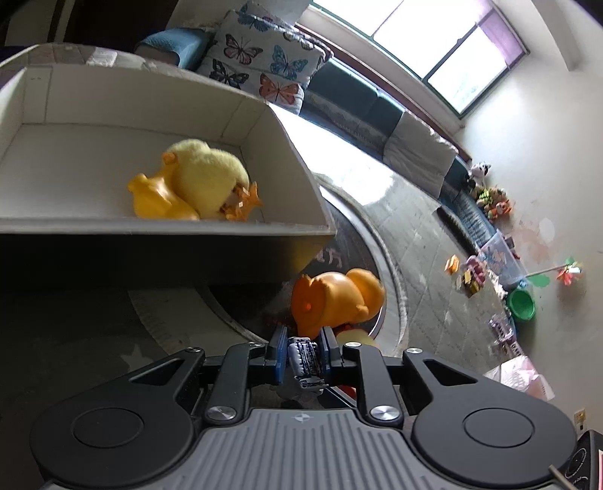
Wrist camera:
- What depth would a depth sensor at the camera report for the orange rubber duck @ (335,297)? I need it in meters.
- 0.197 metres
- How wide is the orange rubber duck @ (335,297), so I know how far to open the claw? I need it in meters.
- 0.042 metres
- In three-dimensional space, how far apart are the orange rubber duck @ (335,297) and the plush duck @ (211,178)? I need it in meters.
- 0.123 metres
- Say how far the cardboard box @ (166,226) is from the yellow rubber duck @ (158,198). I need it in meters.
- 0.056 metres
